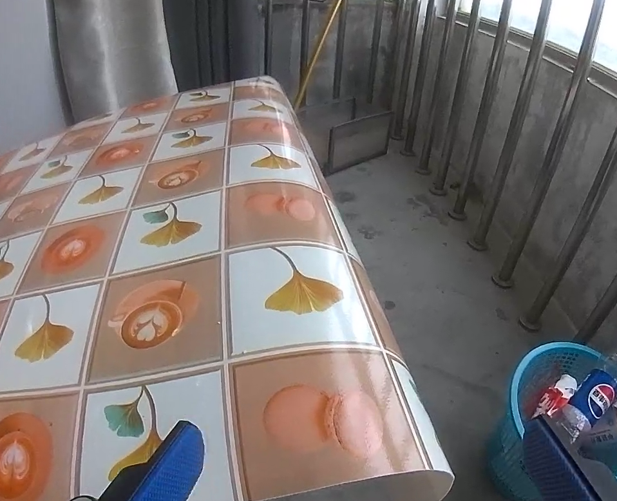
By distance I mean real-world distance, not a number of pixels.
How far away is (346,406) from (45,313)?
0.231m

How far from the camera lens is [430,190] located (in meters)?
1.319

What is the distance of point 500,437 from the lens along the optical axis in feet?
1.836

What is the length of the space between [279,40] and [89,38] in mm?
940

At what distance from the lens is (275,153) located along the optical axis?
425 mm

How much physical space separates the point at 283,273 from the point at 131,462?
155 millimetres

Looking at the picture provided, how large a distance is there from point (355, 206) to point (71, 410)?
110.3 cm

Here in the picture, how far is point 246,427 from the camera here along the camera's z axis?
0.595ft

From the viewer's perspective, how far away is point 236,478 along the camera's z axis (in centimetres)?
16.0

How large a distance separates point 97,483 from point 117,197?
0.288m

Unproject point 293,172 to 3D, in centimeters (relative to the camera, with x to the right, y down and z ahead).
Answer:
(-1.6, -7.9, 39.3)

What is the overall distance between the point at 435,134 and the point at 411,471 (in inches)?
53.31

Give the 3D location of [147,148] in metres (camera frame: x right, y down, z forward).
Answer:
(-0.206, -0.134, 0.463)

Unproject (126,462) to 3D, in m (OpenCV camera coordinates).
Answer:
(-0.097, 0.102, 0.165)

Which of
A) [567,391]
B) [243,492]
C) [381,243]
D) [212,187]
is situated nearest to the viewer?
[243,492]

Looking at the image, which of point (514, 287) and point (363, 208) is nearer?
point (514, 287)

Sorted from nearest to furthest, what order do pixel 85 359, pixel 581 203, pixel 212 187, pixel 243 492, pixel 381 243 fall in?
pixel 243 492
pixel 85 359
pixel 212 187
pixel 581 203
pixel 381 243

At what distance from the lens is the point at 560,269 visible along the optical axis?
29.37 inches

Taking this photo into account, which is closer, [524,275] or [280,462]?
[280,462]

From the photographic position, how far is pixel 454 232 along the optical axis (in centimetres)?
112.9

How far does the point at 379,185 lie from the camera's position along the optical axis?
133.7 centimetres

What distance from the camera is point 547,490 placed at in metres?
0.071

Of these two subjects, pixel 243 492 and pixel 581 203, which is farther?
pixel 581 203
